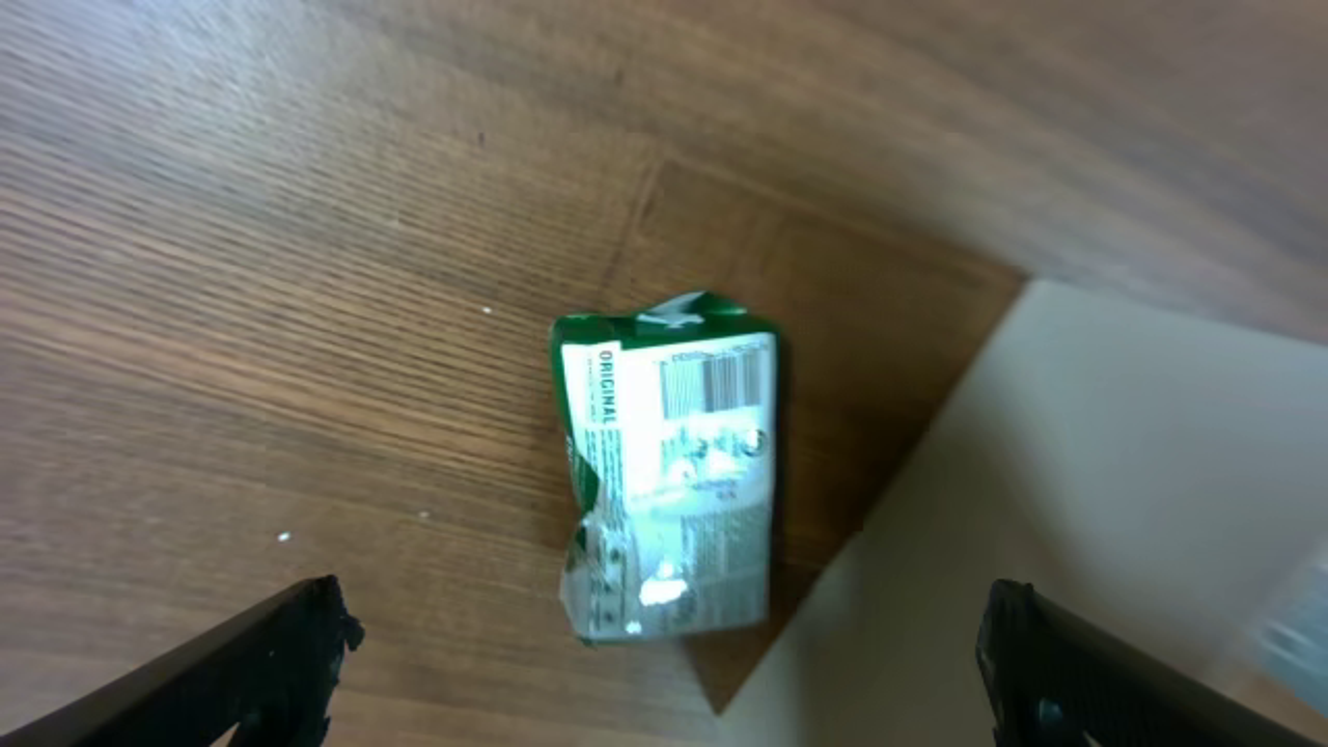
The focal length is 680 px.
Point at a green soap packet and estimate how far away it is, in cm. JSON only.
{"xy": [669, 494], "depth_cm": 17.0}
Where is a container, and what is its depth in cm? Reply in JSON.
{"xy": [1131, 478], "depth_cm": 15.0}
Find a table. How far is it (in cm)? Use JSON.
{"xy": [312, 247], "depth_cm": 16.7}
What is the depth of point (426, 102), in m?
0.161
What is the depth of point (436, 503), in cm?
19.4
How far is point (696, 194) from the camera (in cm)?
17.9
